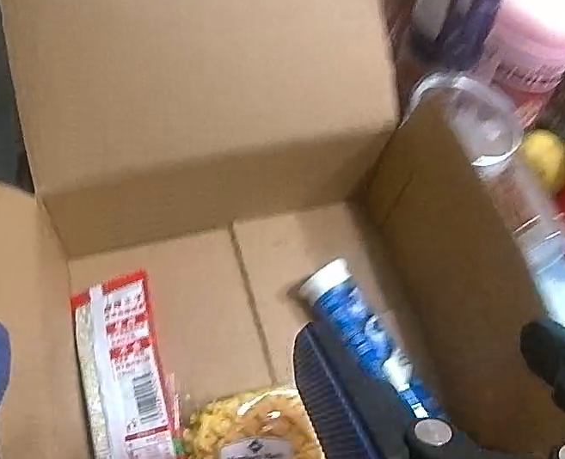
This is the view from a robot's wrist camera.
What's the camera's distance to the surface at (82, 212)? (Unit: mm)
Roughly 303 mm.
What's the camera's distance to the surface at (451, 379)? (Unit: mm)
Roughly 327 mm.
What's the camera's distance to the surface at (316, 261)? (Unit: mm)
Roughly 373 mm.
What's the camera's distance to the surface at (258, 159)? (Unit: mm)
Roughly 318 mm.
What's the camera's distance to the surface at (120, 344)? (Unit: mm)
Roughly 302 mm.
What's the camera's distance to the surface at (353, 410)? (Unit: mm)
Roughly 91 mm.
